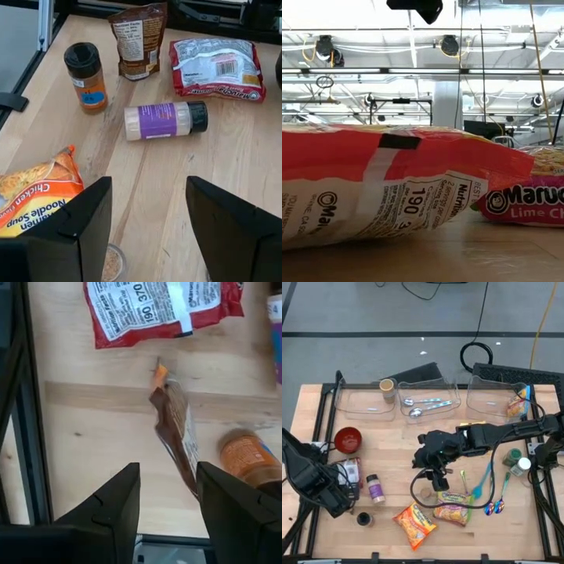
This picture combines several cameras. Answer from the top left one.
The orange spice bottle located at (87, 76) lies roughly 24.7 cm from the fingertips.
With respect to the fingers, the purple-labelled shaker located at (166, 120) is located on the right.
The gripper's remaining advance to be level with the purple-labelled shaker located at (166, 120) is 23.1 cm.
